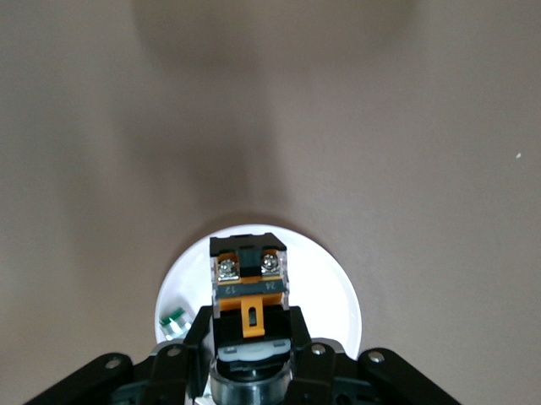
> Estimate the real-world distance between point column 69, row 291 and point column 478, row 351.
39.2 cm.
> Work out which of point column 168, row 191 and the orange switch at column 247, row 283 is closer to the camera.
The orange switch at column 247, row 283.
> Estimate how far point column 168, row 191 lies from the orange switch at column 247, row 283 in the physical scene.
19.6 cm.
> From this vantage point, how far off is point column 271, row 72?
29.2 cm.
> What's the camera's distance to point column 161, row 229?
30.4 cm.
